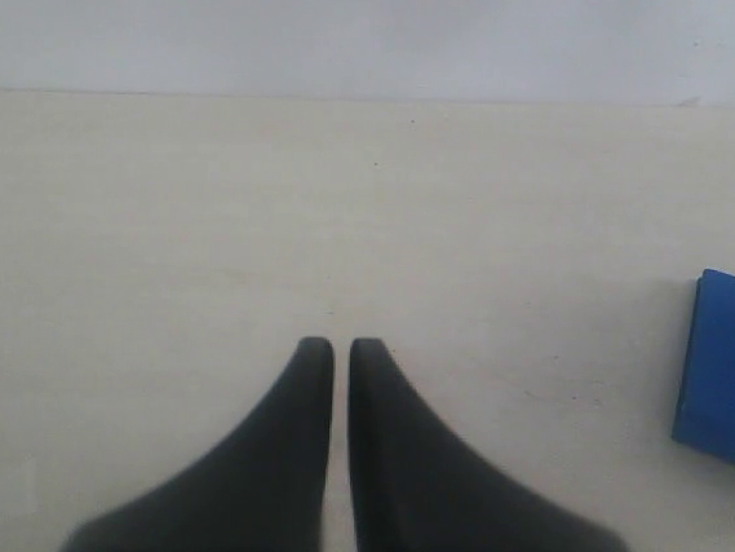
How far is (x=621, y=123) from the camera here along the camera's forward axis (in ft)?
2.11

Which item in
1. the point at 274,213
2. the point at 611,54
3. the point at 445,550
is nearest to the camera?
the point at 445,550

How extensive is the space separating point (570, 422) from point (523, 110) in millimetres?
399

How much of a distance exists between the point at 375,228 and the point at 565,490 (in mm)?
230

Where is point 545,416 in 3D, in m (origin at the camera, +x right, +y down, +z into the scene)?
(0.095, 0.075, 0.351)

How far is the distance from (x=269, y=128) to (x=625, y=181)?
0.33m

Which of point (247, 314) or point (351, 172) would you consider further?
point (351, 172)

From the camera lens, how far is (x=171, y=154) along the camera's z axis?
55.7cm

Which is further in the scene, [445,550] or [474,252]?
[474,252]

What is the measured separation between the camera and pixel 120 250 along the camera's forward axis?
17.61 inches

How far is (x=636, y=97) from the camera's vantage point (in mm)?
673

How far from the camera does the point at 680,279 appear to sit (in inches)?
17.67

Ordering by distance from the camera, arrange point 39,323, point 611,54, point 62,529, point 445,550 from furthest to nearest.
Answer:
point 611,54, point 39,323, point 62,529, point 445,550

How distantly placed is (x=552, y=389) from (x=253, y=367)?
0.17 m

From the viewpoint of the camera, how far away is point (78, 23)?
0.60 m

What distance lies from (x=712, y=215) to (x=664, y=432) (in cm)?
24.4

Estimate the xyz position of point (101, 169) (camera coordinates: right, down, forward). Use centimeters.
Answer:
(-22.5, -9.0, 53.2)

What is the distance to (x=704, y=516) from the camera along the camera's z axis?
31.3 centimetres

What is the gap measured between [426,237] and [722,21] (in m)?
0.40

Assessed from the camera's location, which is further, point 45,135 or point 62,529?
point 45,135

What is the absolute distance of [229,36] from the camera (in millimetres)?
612

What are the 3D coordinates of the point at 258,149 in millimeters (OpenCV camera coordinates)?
(-99, -115, 570)

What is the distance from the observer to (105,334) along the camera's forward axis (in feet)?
1.26
